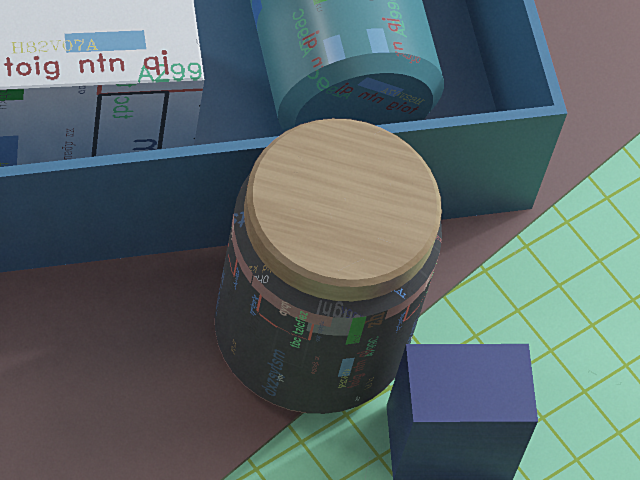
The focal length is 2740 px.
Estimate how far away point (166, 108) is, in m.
1.096
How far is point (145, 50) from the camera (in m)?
1.084
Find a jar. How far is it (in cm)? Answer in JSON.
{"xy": [327, 265], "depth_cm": 101.2}
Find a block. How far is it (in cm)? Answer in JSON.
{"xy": [461, 411], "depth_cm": 105.2}
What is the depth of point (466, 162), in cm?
111.6
